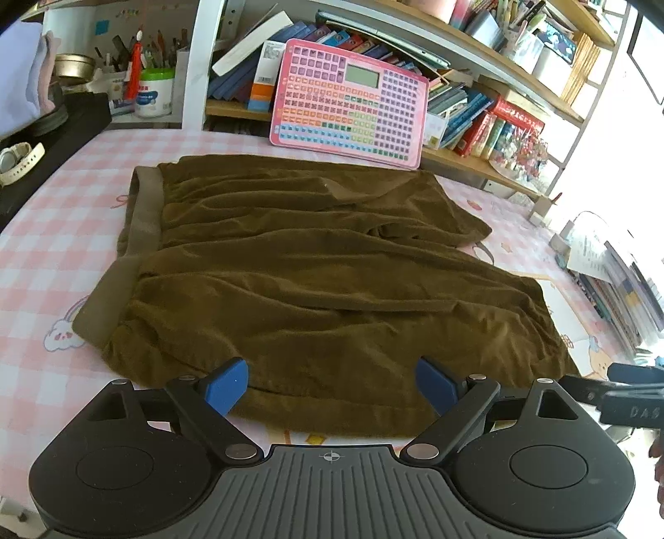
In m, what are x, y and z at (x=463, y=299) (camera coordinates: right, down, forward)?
(0.142, 0.015, 0.318)

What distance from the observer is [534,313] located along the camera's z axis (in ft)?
1.135

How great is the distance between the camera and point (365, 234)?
1.034 feet

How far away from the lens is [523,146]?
0.656 m

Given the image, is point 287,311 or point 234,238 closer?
point 287,311

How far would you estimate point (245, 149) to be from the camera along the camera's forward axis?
1.522 ft

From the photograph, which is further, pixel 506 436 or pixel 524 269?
pixel 524 269

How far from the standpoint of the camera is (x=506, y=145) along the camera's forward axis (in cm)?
65.8

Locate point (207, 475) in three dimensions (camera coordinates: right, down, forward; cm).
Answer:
(-2.5, 3.8, 5.0)

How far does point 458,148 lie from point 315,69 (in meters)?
0.432

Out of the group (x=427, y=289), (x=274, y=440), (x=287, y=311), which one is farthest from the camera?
(x=427, y=289)

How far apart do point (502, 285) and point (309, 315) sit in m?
0.269

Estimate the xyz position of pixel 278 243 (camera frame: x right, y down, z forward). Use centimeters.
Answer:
(-4.8, -3.7, 26.8)

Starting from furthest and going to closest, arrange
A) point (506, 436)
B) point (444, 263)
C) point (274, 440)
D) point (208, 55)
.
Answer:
point (208, 55), point (444, 263), point (274, 440), point (506, 436)

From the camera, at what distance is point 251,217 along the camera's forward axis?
29.0 cm

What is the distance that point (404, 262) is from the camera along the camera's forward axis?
33.2 centimetres

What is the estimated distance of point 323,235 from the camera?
0.295m

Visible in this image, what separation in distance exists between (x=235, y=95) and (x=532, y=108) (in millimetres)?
753

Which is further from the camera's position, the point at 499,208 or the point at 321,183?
the point at 499,208

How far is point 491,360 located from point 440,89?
0.616 meters

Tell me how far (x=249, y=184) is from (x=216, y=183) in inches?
1.54

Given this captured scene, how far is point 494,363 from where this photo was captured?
0.881 ft
